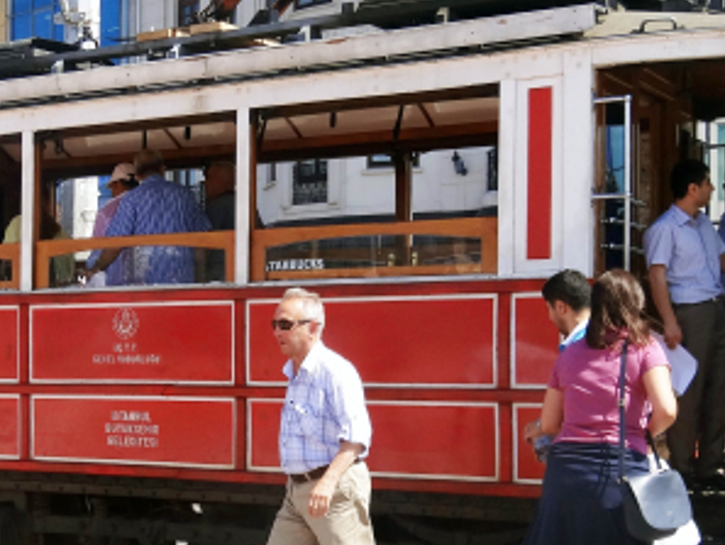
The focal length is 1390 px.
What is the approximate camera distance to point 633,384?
217 inches

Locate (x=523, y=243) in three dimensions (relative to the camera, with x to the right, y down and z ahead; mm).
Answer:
(811, -149, 7083)

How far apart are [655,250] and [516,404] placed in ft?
3.37

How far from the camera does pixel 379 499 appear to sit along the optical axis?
734 cm

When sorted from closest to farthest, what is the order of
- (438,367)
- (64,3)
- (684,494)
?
(684,494), (438,367), (64,3)

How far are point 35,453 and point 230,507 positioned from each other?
4.22 ft

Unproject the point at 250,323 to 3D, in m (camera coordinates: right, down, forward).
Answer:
(-0.63, 0.29, 7.78)

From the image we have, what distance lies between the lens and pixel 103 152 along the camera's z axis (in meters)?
9.62

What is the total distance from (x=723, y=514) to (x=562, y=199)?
1.70 metres

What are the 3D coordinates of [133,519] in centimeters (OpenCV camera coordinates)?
(-140, 150, 846)

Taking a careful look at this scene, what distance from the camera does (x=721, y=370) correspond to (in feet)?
23.0

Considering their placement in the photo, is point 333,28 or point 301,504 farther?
point 333,28

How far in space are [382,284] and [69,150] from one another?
3047 millimetres

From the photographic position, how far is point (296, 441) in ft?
19.7

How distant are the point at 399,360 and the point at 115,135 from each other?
9.57 feet

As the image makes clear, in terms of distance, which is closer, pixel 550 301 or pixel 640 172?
pixel 550 301

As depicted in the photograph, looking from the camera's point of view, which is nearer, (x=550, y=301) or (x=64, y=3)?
(x=550, y=301)

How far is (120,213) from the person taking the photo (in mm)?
8369

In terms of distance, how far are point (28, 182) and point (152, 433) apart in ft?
6.08

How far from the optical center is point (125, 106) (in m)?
8.31

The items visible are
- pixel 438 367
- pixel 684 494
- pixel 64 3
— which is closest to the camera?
pixel 684 494

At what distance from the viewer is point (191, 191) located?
28.0ft

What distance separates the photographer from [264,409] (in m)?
7.71
